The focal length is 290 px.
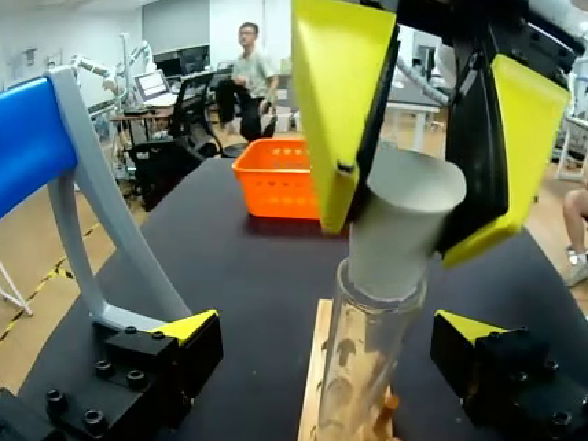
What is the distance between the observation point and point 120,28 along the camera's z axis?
4072 millimetres

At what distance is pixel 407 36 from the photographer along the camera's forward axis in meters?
4.128

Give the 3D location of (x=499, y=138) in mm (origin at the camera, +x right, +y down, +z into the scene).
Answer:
(50, -20, 56)

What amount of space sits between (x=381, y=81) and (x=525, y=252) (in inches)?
18.51

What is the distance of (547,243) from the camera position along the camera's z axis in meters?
1.489

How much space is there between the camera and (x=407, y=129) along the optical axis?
3.687 m

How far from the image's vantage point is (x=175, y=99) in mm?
1849

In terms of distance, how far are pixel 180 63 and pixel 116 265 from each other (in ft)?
19.484

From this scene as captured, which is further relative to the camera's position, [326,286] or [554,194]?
[554,194]

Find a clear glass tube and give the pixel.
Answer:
[360,367]

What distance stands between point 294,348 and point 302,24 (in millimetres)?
273

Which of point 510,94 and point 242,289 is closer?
point 510,94

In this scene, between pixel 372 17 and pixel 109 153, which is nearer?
pixel 372 17

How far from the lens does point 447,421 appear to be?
183 mm

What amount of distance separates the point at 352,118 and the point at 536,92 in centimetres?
5.8

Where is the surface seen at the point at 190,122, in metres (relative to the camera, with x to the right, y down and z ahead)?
(-0.610, -0.553, 1.546)

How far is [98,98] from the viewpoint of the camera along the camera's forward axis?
3.976 m

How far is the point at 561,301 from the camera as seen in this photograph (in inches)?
10.32
